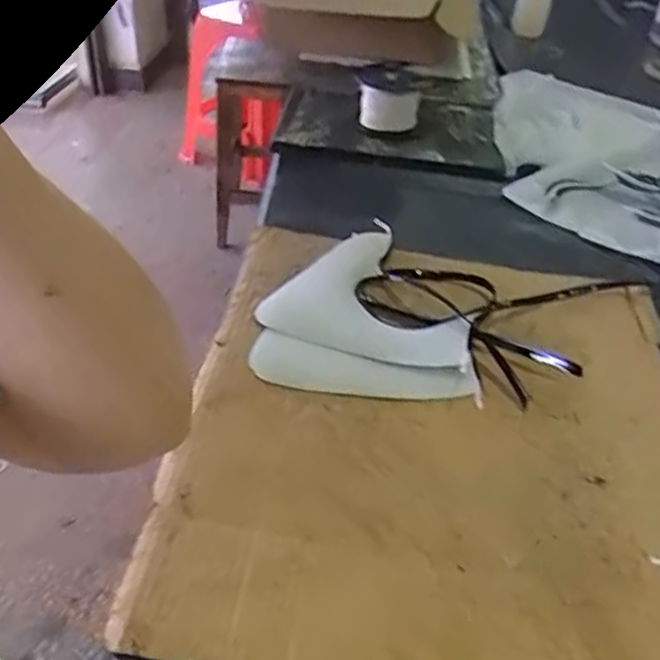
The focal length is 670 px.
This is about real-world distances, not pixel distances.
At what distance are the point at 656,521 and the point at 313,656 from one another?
230 mm

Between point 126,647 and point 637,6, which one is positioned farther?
point 637,6

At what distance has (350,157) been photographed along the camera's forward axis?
78.2 cm

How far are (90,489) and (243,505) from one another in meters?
0.93

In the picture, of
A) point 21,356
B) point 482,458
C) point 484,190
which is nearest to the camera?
point 21,356

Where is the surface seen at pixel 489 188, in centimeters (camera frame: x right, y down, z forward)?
(17.7, -15.8, 74.8)

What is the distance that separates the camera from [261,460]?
0.44 metres

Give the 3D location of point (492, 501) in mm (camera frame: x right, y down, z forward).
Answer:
(103, 109, 426)

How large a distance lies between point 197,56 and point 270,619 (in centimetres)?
222.5

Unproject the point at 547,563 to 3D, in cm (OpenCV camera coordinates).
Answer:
(12.9, 13.8, 39.7)

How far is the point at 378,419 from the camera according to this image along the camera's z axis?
46.9 centimetres

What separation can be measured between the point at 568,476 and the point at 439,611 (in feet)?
0.47

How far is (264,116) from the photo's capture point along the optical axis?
80.09 inches

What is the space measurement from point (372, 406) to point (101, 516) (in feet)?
2.97

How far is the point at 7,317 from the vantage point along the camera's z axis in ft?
0.57

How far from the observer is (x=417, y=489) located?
16.73 inches

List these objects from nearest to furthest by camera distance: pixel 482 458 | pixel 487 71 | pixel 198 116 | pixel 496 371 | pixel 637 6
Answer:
pixel 482 458
pixel 496 371
pixel 487 71
pixel 637 6
pixel 198 116

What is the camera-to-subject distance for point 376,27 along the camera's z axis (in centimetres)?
126.8

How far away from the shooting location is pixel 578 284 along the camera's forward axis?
61.9cm

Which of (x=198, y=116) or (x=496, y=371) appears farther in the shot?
(x=198, y=116)

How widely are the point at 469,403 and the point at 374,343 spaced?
86mm

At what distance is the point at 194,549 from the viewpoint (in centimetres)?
38.0

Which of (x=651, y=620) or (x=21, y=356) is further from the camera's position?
(x=651, y=620)
